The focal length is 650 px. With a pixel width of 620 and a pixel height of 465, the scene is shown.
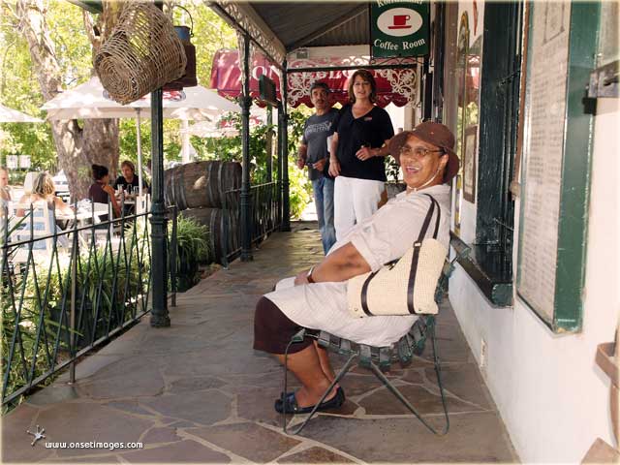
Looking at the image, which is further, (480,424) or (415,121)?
(415,121)

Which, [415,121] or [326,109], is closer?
[326,109]

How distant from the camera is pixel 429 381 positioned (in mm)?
3973

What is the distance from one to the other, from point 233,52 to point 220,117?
3.57 m

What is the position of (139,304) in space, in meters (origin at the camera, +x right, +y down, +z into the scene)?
(-1.66, 0.71, 6.34)

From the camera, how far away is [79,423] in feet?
11.1

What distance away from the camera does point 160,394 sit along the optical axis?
377 cm

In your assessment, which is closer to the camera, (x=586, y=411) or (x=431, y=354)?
(x=586, y=411)

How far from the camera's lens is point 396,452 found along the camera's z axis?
3.02m

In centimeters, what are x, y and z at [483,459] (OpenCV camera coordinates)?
(78, 102, 292)

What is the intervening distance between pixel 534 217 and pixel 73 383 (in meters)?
2.91

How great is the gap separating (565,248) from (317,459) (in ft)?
5.11

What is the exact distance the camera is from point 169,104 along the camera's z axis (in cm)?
1041

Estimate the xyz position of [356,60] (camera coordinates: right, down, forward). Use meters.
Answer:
(0.80, -2.93, 11.05)

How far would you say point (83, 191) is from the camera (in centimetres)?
1341

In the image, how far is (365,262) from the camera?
3029 mm

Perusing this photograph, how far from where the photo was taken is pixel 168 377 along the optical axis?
13.3ft

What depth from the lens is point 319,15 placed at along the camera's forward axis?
31.9ft

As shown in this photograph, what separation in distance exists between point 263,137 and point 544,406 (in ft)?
30.3

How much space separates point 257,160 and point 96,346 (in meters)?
7.04

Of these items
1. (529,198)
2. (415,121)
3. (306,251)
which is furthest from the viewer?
(415,121)

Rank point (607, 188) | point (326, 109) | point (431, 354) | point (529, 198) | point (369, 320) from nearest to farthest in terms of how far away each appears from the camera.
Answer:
1. point (607, 188)
2. point (529, 198)
3. point (369, 320)
4. point (431, 354)
5. point (326, 109)

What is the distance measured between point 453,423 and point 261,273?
4.45 meters
